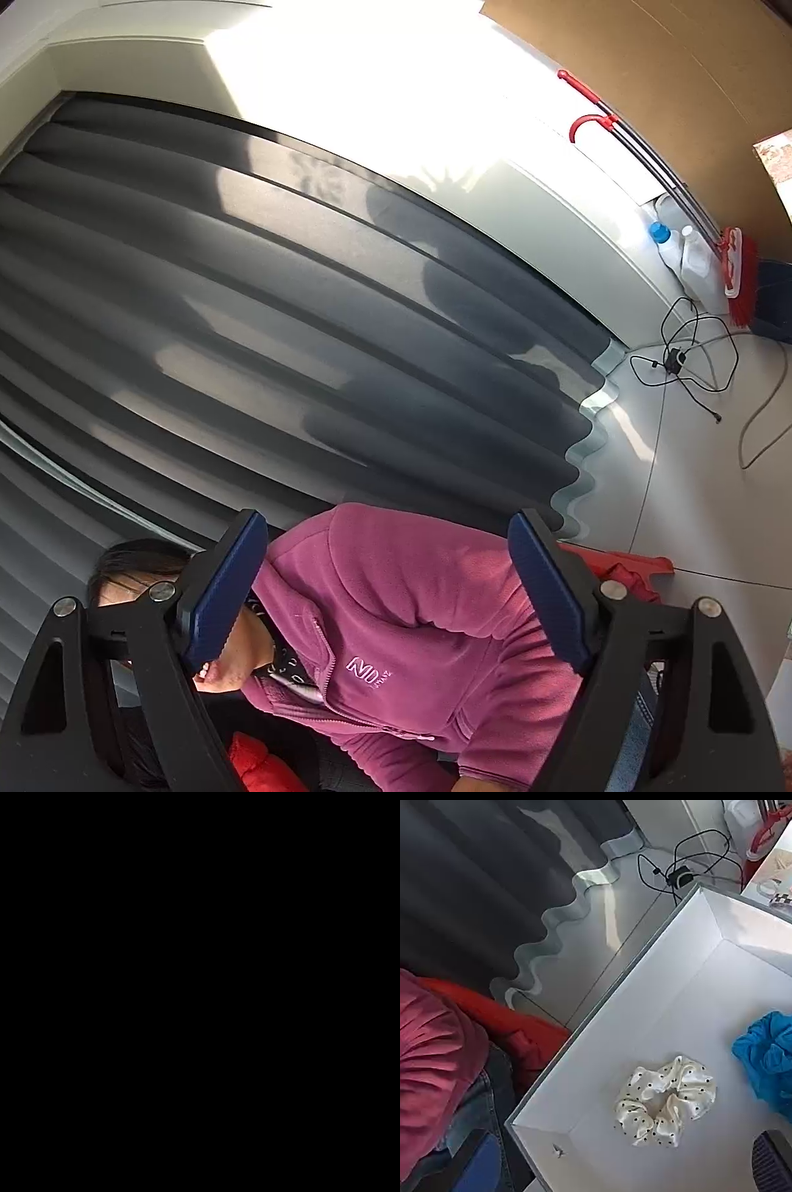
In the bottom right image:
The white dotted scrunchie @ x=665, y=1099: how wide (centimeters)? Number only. 9.4
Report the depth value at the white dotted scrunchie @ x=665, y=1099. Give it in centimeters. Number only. 37.7
